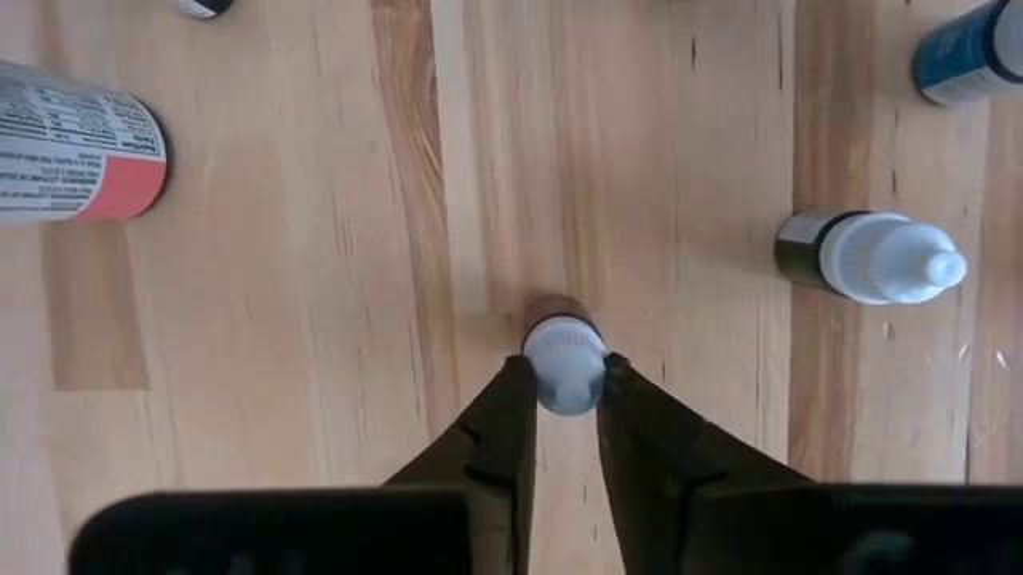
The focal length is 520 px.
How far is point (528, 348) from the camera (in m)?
0.111
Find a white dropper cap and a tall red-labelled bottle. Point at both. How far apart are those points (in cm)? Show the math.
White dropper cap: at (871, 256), depth ≈ 9.3 cm
Tall red-labelled bottle: at (82, 144), depth ≈ 11.3 cm
Offset across the image ≈ 16.3 cm
Depth offset = 11.3 - 9.3 = 2.0 cm
Straight-line distance = sqrt(offset across the image^2 + depth offset^2) = sqrt(16.3^2 + 2.0^2) = 16.4 cm
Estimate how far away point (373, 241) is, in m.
0.139
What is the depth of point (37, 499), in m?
0.162
